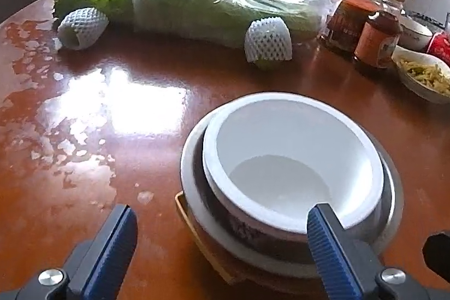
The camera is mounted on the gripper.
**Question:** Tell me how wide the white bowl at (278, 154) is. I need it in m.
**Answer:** 0.108 m.

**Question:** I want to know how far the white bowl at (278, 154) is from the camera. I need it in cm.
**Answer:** 23.6 cm.

